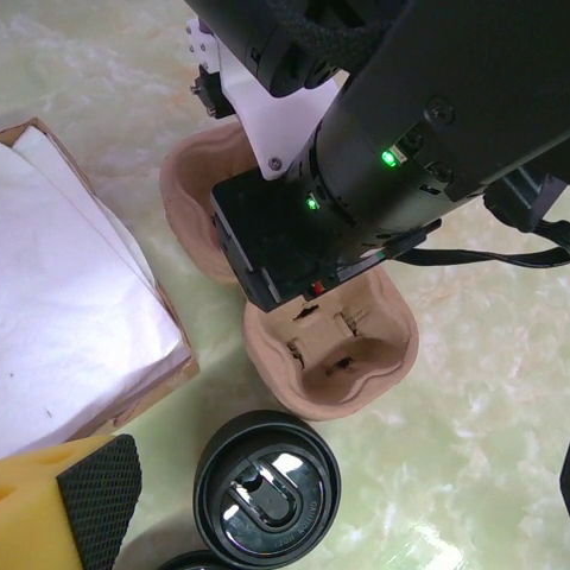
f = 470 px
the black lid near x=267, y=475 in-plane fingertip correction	47 millimeters left, then 154 millimeters down
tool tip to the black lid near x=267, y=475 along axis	111 millimeters
